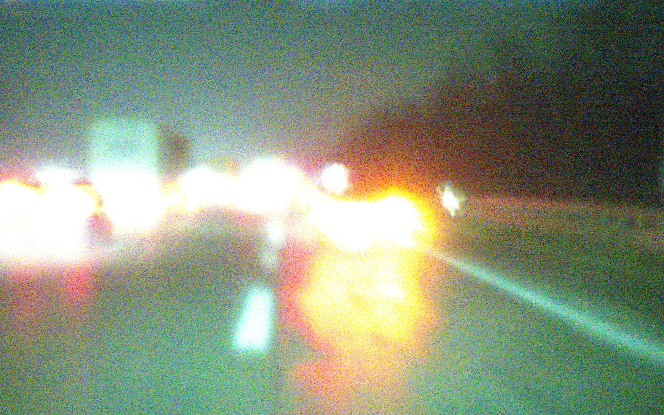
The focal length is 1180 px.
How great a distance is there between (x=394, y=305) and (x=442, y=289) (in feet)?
3.49

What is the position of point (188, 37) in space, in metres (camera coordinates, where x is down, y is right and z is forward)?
(-3.28, -2.82, 23.66)

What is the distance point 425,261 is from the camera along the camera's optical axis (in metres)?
24.1

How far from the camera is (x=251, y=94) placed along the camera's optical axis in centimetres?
2378

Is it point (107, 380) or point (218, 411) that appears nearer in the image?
point (218, 411)

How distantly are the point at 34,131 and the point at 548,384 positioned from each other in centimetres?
1668

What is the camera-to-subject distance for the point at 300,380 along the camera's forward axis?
9.32 metres

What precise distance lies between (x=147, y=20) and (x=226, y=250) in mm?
4817

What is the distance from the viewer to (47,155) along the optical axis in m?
23.8

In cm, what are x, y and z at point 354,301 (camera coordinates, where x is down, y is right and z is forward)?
(197, 50, 2392)

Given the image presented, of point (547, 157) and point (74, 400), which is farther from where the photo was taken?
point (547, 157)

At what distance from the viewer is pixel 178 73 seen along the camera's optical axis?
2382 centimetres

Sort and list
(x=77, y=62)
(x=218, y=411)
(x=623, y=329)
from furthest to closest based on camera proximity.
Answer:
(x=77, y=62) → (x=623, y=329) → (x=218, y=411)

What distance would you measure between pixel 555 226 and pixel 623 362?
44.3 feet

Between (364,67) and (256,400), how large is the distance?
1593 centimetres

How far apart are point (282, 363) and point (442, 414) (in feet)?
8.05

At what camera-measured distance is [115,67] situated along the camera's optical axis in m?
23.6

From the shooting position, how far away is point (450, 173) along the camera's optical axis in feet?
79.1

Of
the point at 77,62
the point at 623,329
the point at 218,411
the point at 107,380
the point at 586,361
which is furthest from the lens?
the point at 77,62

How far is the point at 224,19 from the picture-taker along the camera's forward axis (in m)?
23.6

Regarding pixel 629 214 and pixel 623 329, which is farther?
pixel 629 214

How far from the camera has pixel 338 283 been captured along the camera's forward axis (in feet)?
79.1

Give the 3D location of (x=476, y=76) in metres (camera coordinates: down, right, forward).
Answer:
(-2.53, 2.94, 23.86)
